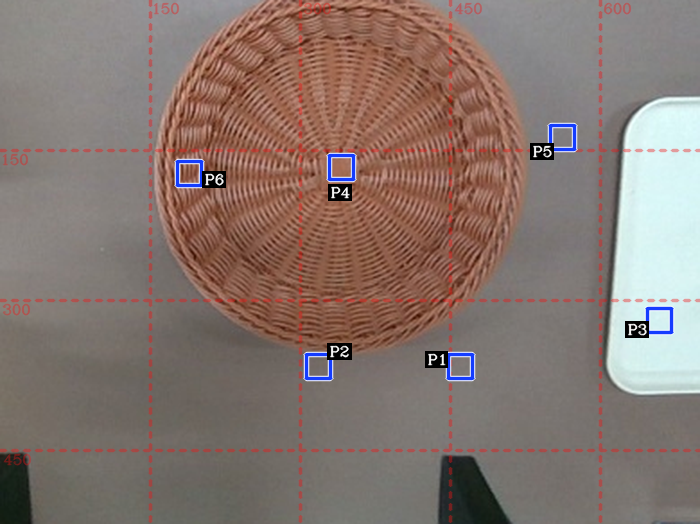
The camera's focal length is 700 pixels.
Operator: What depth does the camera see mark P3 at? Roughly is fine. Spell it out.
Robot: Sixty-five centimetres.
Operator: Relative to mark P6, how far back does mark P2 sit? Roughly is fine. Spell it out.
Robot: Nine centimetres.
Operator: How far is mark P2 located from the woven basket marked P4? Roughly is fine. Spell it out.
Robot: Nineteen centimetres.
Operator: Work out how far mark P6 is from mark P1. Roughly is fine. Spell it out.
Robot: Thirty centimetres.
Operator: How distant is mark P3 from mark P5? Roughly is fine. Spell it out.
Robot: Nineteen centimetres.
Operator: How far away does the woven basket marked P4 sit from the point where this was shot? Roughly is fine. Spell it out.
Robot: Fifty-nine centimetres.
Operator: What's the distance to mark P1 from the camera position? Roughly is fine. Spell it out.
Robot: Sixty-six centimetres.
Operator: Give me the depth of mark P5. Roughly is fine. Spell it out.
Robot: Sixty-one centimetres.
